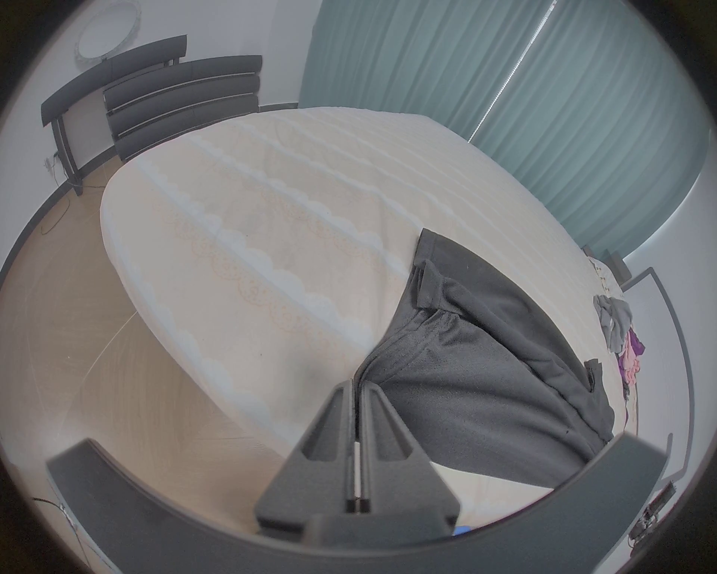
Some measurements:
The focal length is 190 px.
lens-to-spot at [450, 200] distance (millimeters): 284
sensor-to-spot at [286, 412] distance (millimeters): 95
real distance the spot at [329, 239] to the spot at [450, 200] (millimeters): 238
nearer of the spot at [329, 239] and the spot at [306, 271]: spot at [306, 271]
